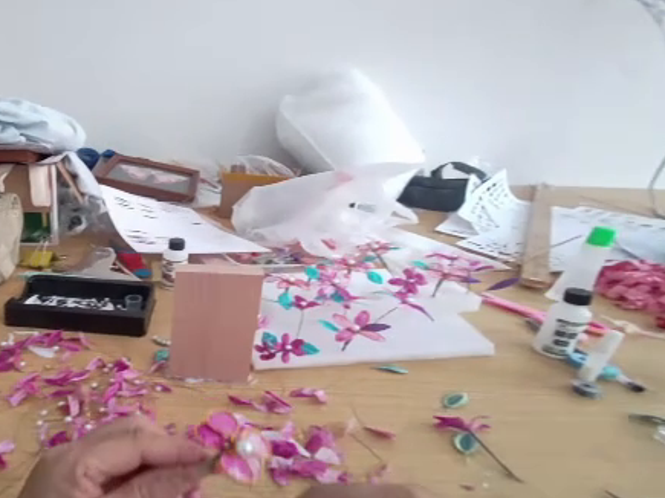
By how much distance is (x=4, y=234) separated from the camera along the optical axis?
0.524 metres

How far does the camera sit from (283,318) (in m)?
0.530

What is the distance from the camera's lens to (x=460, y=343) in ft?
1.985

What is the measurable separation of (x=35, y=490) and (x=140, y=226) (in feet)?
1.853

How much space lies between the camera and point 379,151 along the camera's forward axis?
1.193 m

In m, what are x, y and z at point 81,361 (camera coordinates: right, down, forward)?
(-0.237, 0.151, 0.433)

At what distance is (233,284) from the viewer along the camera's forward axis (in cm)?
41.7

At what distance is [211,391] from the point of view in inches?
17.38

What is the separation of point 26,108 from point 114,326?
1.282ft

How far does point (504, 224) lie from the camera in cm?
112.8

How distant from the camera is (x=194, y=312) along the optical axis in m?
0.426

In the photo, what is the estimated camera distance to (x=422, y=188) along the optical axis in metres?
1.190

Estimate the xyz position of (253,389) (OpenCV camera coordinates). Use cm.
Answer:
(-7.4, 17.0, 45.8)

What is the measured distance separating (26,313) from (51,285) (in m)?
0.072

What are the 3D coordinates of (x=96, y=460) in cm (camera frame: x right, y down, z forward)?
(-10.1, 12.4, 20.0)
